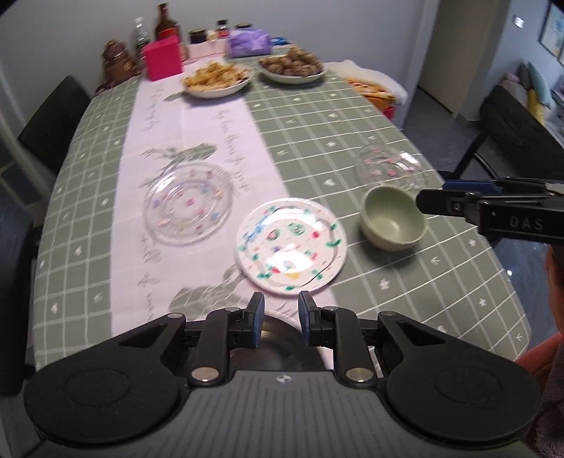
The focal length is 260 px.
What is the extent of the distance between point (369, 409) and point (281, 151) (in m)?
0.473

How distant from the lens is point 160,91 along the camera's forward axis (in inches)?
25.11

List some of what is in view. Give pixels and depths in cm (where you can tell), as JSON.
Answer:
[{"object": "steel bowl", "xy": [279, 347]}, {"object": "counter", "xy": [352, 134], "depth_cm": 51.3}]

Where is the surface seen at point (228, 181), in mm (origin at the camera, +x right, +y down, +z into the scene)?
(-92, -91, 431)

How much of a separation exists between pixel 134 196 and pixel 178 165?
102 mm

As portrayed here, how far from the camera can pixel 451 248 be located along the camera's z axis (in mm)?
368

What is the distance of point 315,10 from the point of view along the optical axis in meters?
0.836

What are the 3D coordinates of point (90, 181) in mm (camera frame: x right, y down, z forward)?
(-408, -115, 440)

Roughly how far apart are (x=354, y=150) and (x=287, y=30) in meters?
0.844

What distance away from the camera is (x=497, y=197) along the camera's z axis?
0.121m

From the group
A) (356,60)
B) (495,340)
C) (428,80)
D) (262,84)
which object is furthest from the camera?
(428,80)

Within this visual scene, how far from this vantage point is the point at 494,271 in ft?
1.125

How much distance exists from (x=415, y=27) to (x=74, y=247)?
5.726ft

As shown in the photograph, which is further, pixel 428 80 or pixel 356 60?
pixel 428 80

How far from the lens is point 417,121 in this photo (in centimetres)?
187.6

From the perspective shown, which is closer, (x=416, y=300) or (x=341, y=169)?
(x=416, y=300)

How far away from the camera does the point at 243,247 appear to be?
1.160ft

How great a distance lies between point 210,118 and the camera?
1.764 feet
